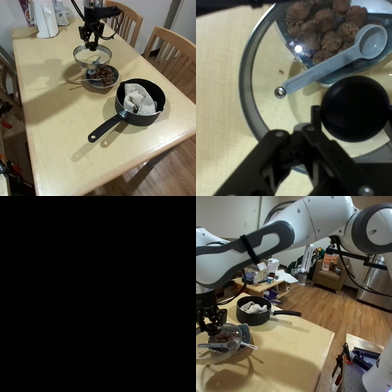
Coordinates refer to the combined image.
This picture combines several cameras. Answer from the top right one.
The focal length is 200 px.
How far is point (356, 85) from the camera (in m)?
0.145
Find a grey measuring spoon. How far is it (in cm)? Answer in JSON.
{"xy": [329, 64], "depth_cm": 26.2}
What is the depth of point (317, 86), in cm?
30.9
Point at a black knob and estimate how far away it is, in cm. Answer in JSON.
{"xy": [355, 108], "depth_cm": 14.8}
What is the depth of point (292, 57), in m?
0.291
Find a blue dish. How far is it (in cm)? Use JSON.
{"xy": [344, 72], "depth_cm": 27.9}
